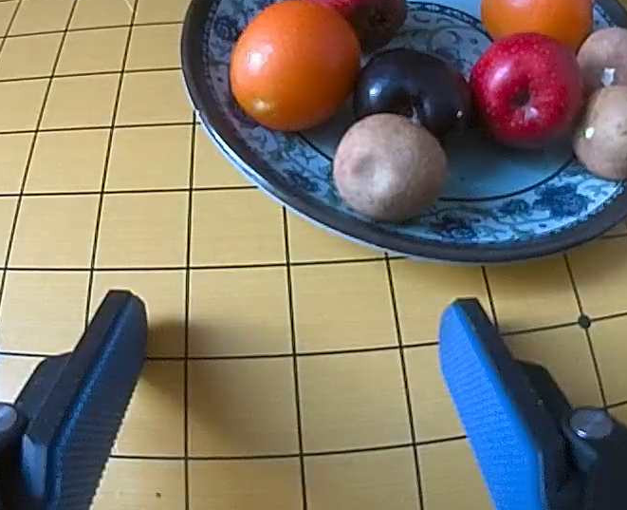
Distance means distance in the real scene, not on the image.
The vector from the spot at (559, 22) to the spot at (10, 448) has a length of 16.2 cm.
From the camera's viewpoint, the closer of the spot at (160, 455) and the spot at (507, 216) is the spot at (160, 455).
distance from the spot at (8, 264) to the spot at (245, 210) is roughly 6.2 cm
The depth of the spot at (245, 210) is 14.3 cm.
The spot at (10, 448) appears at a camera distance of 7.1 cm.
